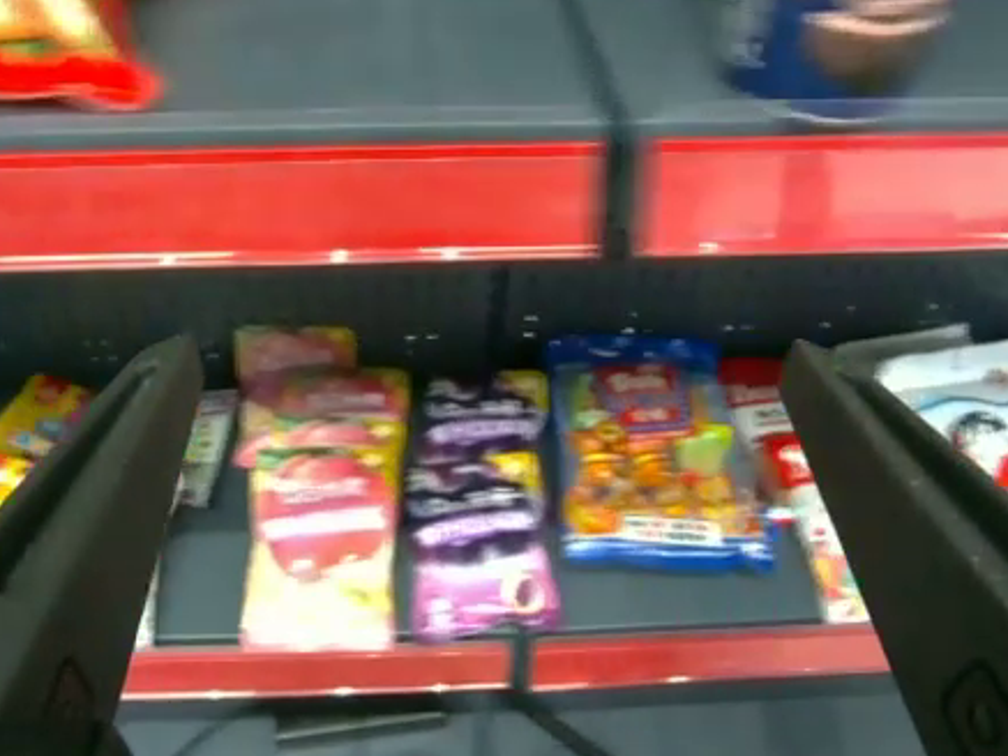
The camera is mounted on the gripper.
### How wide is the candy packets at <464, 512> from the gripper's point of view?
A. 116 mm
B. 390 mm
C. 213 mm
A. 116 mm

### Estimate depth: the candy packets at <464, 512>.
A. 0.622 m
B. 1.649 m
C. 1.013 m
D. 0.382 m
A. 0.622 m

